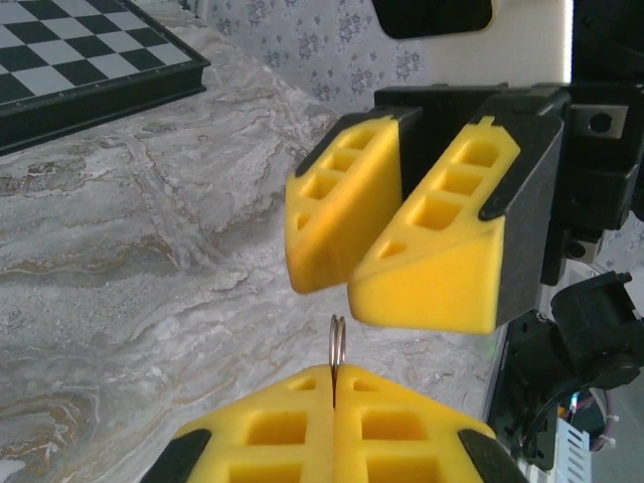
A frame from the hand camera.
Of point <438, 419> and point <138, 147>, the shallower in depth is point <438, 419>.
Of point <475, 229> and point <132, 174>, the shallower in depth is point <475, 229>.
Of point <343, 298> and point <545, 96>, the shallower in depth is point <545, 96>.
